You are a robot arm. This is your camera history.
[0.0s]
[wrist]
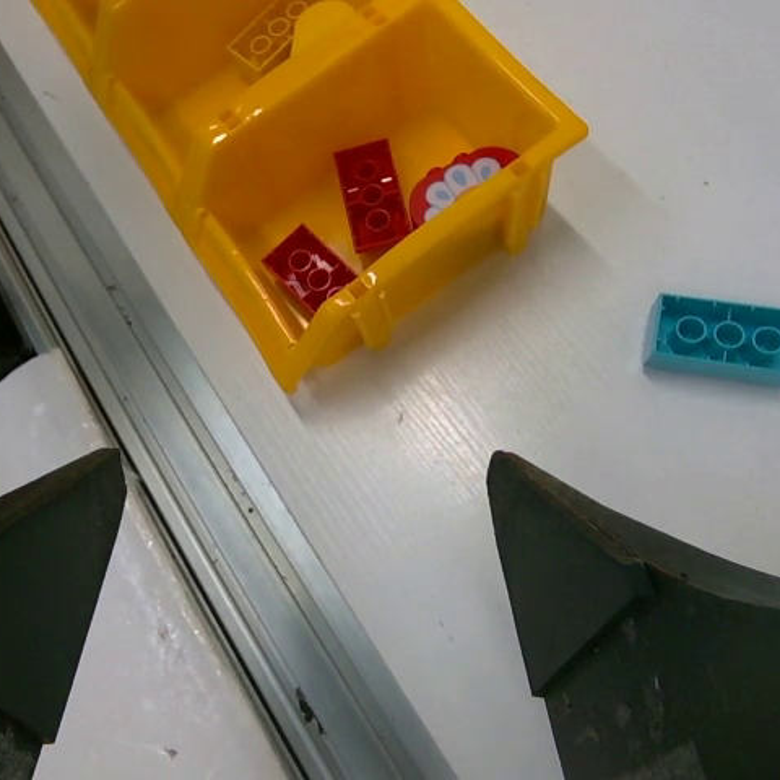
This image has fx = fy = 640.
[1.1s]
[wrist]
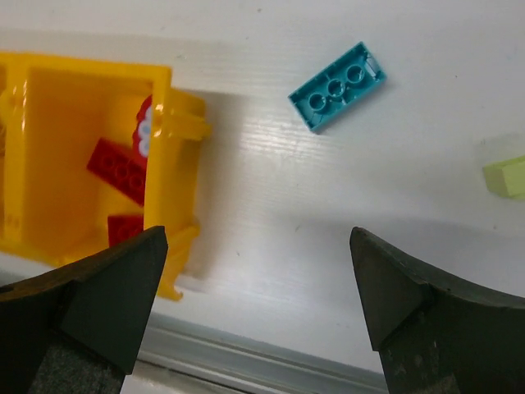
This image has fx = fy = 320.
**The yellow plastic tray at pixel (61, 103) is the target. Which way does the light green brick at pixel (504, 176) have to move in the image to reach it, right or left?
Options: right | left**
left

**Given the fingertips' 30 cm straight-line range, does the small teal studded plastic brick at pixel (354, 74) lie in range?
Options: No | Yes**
Yes

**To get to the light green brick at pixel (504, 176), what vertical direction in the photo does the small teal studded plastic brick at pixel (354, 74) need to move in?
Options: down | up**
down

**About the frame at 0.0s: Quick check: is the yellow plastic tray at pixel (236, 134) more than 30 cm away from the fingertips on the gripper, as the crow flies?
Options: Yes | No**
No

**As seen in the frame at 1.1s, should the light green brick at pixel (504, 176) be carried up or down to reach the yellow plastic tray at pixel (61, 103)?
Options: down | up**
up

